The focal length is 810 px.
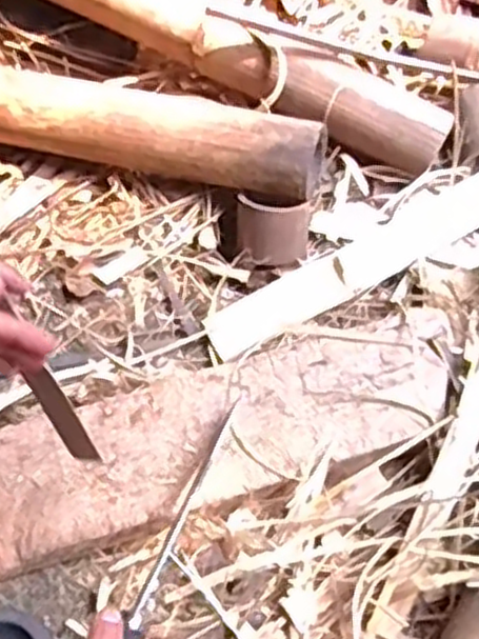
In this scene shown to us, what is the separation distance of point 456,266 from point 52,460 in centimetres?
43.7

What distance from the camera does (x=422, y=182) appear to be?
0.838 m

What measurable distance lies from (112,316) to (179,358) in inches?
3.33

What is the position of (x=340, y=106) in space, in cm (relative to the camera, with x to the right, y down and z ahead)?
(10.0, -21.0, 81.8)

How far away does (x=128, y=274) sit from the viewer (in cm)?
81.9

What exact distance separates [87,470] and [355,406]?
0.775ft

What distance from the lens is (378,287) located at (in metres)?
0.812

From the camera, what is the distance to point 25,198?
0.877 metres

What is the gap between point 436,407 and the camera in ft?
2.290

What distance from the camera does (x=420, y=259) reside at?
80.7 cm

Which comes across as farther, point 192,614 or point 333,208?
point 333,208

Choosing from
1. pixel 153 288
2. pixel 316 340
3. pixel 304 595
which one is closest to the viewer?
pixel 304 595

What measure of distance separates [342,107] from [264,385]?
0.981 feet

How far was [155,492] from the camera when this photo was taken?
671 mm

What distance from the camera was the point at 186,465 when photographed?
2.235 feet

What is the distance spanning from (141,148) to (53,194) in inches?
4.83

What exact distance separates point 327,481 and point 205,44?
0.463 meters

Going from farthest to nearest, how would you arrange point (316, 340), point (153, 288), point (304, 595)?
point (153, 288) → point (316, 340) → point (304, 595)

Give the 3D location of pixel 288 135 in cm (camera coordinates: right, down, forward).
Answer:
(4.6, -17.2, 77.3)

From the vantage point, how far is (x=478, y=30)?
0.893 meters

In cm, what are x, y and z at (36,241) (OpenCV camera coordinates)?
(-21.2, -8.1, 85.3)

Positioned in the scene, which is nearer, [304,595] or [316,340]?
[304,595]
